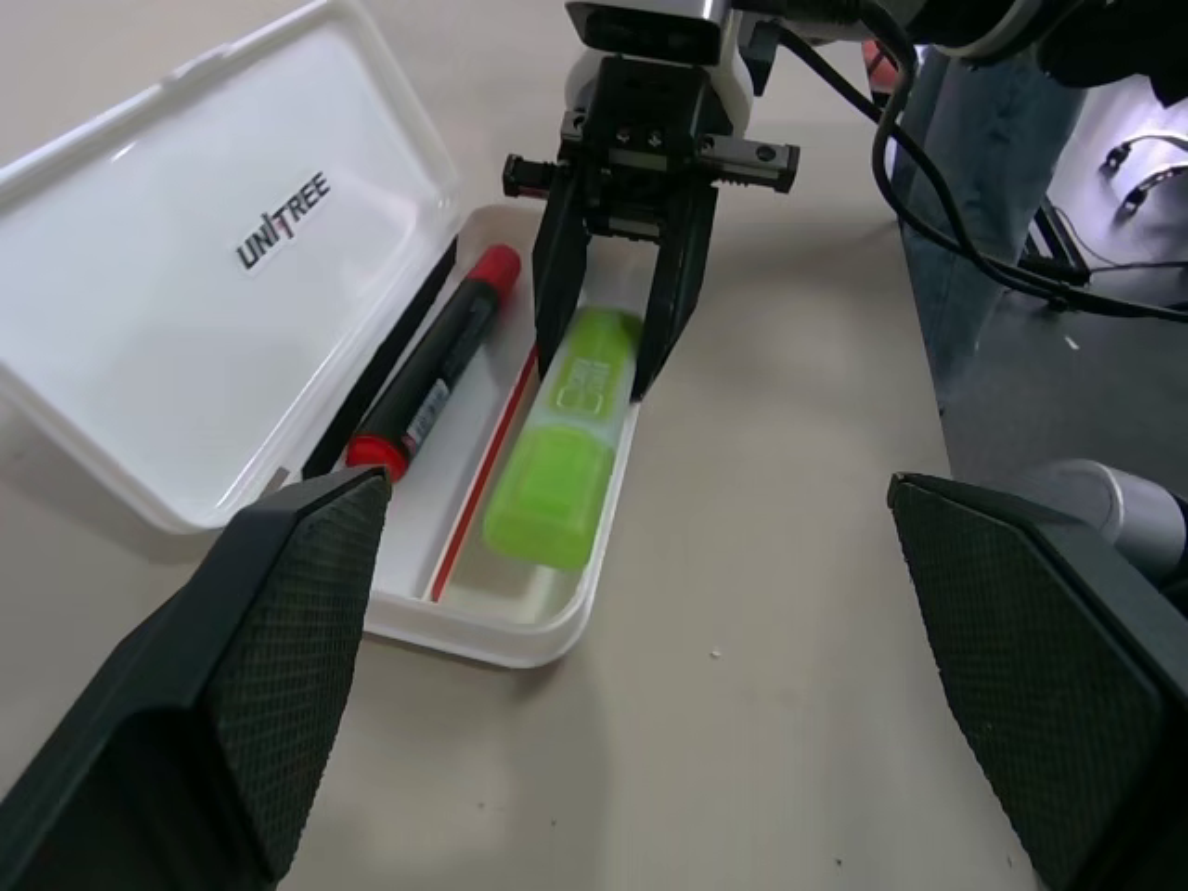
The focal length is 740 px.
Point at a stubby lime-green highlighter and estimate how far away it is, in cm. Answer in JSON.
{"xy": [550, 492], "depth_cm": 19.9}
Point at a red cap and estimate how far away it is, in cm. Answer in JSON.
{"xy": [368, 450], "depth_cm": 22.8}
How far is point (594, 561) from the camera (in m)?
0.213
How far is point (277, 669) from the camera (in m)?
0.067
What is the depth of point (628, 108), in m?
0.232
